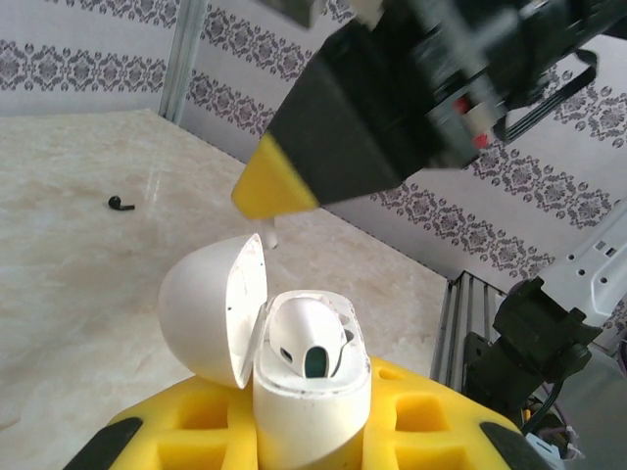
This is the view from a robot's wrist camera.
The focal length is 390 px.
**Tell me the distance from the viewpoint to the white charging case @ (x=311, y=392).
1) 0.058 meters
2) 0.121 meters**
1

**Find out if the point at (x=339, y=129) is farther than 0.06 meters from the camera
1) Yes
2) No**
1

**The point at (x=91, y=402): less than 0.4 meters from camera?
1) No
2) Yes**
2

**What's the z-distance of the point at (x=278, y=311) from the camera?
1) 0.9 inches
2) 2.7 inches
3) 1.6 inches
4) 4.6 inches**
2

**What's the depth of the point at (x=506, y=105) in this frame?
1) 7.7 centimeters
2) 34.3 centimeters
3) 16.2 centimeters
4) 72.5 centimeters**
3

